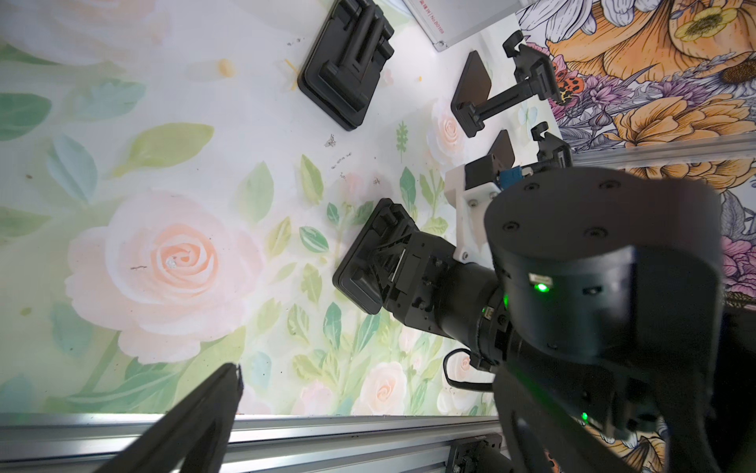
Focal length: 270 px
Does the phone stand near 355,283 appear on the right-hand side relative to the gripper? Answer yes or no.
no

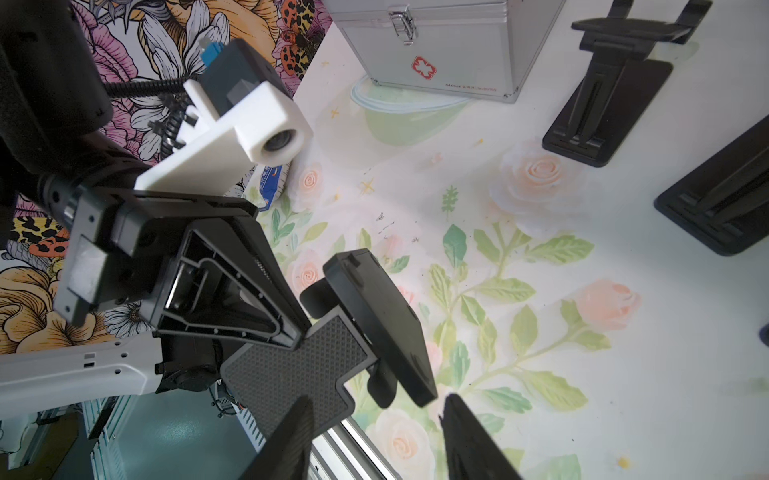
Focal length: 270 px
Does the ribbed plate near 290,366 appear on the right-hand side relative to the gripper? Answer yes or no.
no

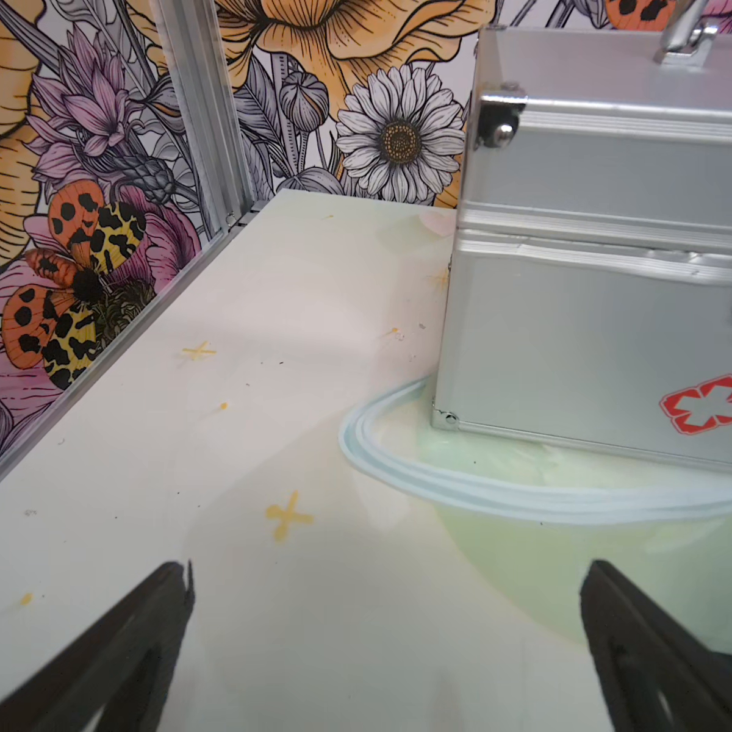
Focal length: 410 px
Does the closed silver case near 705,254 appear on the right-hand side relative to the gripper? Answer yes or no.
yes

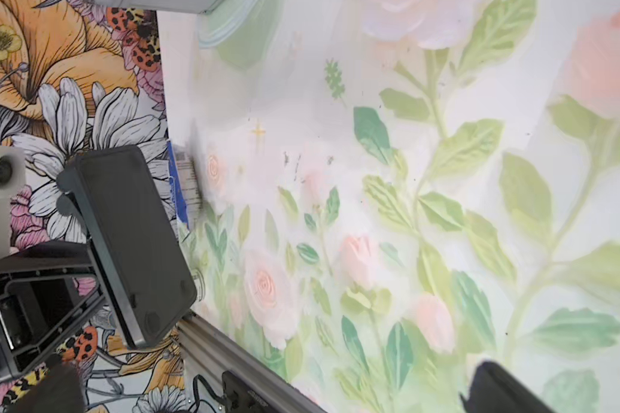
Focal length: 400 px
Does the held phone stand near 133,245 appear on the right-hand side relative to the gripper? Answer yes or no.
no

